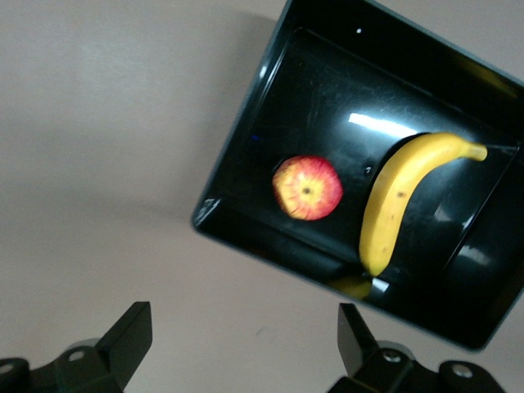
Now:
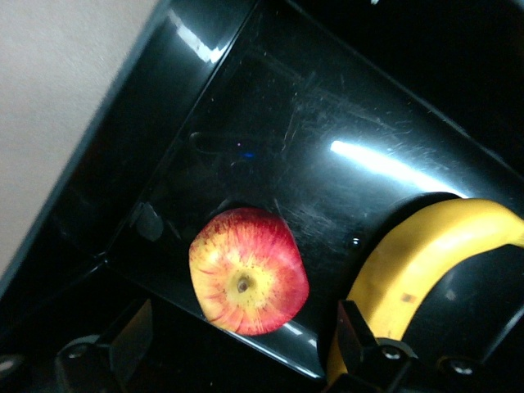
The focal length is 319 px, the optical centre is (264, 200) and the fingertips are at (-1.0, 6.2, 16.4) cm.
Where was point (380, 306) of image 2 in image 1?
[384, 201]
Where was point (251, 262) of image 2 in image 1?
[310, 178]
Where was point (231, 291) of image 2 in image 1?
[301, 194]
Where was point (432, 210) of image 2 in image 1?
[411, 143]
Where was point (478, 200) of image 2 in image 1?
[440, 133]
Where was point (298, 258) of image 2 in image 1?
[334, 173]
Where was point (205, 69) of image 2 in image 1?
[268, 80]
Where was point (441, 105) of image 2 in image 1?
[410, 78]
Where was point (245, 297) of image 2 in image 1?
[308, 197]
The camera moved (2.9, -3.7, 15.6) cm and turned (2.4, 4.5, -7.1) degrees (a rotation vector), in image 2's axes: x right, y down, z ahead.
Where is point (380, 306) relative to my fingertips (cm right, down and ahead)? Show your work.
In image 1: (384, 201)
Lens distortion: small
With the camera's turn undone = (384, 201) rotated by (-2.4, -4.5, 7.1) degrees = (355, 227)
Disparity in y = 227 - 306 = -79 px
Pixels from centre = 227 - 200 = 27 px
Depth = (focal length * move down - pixels from centre * move ahead) / disparity = (319 * (-3.7) - 27 * 15.6) / (-79) = (-1180.3 - 421.2) / (-79) = -1601.5 / (-79) = 20.3 cm
Right of the camera = (x - centre x) * depth / focal length = (380 - 264) * 20.3 / 319 = 7.4 cm
Down from the camera = (y - centre y) * depth / focal length = (306 - 200) * 20.3 / 319 = 6.7 cm
Offset = (right, down, depth) - fingertips = (7.4, 6.7, 20.3) - (-1.0, 6.2, 16.4) = (8.4, 0.5, 3.9) cm
Would the fingertips close on that exact spot? no
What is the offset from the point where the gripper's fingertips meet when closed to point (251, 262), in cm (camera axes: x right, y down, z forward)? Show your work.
In image 1: (310, 178)
Lens distortion: small
With the camera's turn undone = (310, 178) rotated by (-2.4, -4.5, 7.1) degrees = (286, 196)
Disparity in y = 196 - 262 = -66 px
Pixels from centre = 196 - 200 = -4 px
Depth = (focal length * move down - pixels from centre * move ahead) / disparity = (319 * (-3.7) - (-4) * 15.6) / (-66) = (-1180.3 - (-62.4)) / (-66) = -1117.9 / (-66) = 16.9 cm
Right of the camera = (x - centre x) * depth / focal length = (251 - 264) * 16.9 / 319 = -0.7 cm
Down from the camera = (y - centre y) * depth / focal length = (262 - 200) * 16.9 / 319 = 3.3 cm
Offset = (right, down, depth) - fingertips = (-0.7, 3.3, 16.9) - (-1.0, 6.2, 16.4) = (0.3, -2.9, 0.5) cm
Would the fingertips close on that exact spot? no
